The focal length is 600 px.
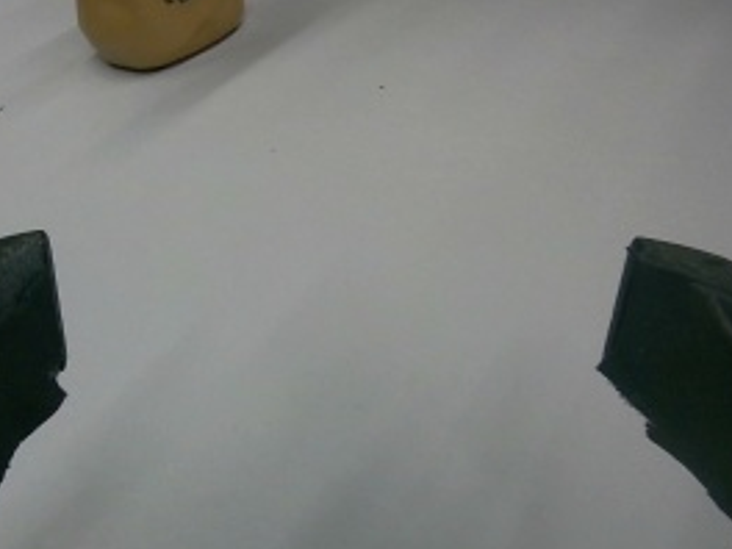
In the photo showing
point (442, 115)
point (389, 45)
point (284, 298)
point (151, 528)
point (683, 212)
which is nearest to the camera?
point (151, 528)

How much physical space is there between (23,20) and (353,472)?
35.3 centimetres

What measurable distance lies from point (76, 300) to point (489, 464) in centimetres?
13.1

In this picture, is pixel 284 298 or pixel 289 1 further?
pixel 289 1

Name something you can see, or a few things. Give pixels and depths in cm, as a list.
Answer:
- pot (156, 4): 26.5 cm

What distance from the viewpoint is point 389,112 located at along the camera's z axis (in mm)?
251

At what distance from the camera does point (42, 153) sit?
24.1cm

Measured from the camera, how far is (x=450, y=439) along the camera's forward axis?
147 mm

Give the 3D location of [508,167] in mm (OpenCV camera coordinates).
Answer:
(50, -38, 222)

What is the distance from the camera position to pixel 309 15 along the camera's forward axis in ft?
1.058

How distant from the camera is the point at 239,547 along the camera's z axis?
0.129 m

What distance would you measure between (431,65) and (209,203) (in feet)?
0.413

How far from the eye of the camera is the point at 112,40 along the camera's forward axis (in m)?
0.273

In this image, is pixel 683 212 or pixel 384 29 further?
pixel 384 29

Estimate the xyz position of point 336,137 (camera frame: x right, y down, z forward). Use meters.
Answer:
(-0.012, -0.054, 0.240)

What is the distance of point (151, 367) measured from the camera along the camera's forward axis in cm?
16.3

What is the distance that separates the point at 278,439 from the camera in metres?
0.148

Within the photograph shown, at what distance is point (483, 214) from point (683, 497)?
10.0 cm
